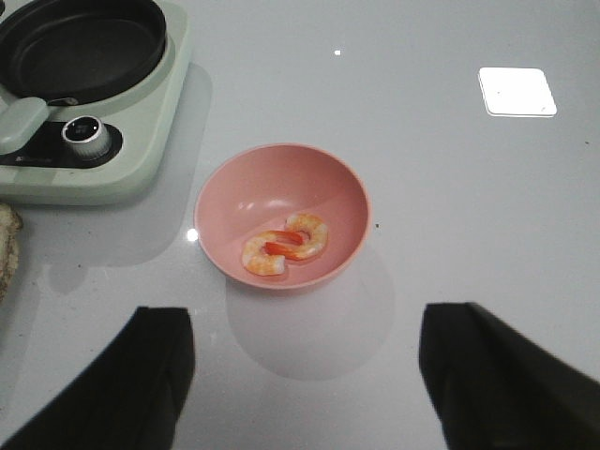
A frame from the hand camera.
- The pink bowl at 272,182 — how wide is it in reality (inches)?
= 5.3
